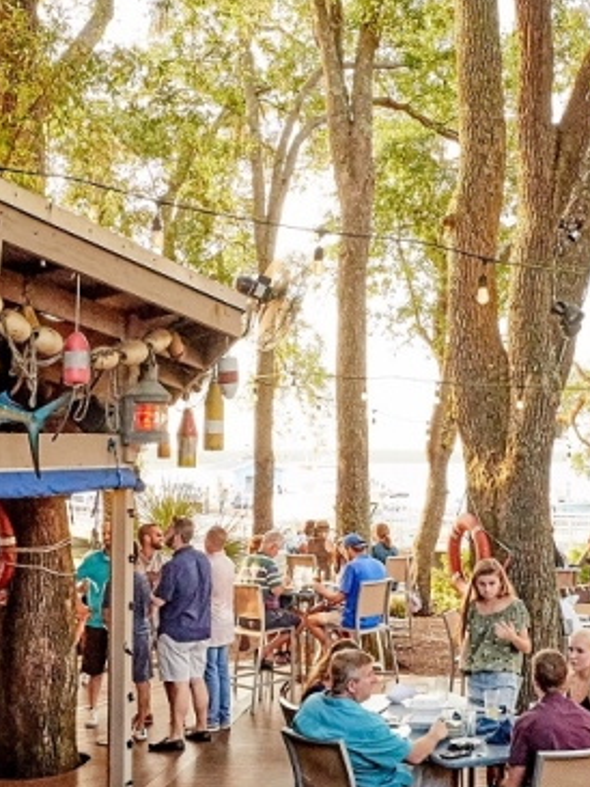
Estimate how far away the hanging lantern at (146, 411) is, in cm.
700.8
